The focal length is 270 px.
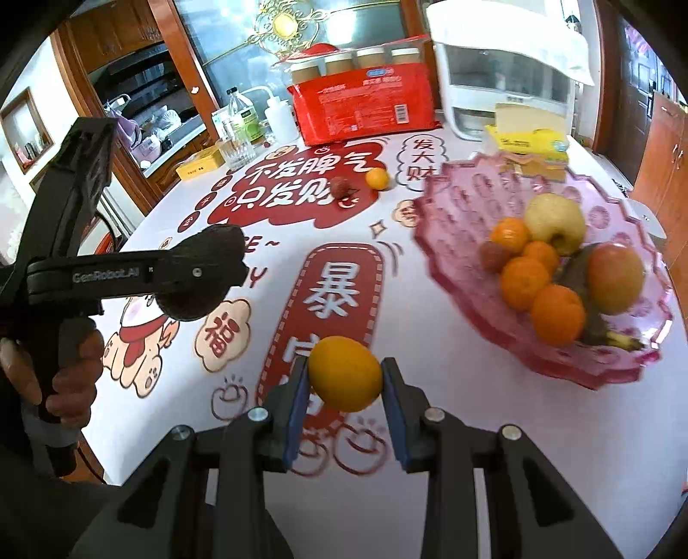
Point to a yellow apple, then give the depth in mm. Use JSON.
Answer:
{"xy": [554, 223], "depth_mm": 180}

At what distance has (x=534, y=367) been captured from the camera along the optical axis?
0.365ft

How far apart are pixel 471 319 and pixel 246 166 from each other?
0.61 m

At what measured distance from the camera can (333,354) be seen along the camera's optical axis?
0.11 metres

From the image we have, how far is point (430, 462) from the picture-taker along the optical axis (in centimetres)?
6.1

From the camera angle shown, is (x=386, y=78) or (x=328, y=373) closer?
(x=328, y=373)

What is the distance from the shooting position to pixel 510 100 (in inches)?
11.10

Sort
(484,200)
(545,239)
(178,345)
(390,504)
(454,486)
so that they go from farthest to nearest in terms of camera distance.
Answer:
1. (178,345)
2. (484,200)
3. (545,239)
4. (390,504)
5. (454,486)

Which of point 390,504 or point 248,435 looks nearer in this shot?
point 248,435

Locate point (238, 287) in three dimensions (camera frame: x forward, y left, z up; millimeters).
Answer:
(303, 129, 10)

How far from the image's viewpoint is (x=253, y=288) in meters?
0.29

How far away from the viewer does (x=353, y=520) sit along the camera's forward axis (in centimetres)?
14.1

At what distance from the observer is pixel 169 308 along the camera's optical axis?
0.479 ft

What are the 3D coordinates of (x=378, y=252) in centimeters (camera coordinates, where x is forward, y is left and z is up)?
(28.2, -3.6, 4.7)

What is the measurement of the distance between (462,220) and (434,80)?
0.46 m

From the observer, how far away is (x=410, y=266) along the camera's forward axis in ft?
0.85

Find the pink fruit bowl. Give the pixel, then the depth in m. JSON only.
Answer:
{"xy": [456, 241], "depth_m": 0.219}

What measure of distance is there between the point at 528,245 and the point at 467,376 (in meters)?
0.13

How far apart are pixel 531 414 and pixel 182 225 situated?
0.62 meters
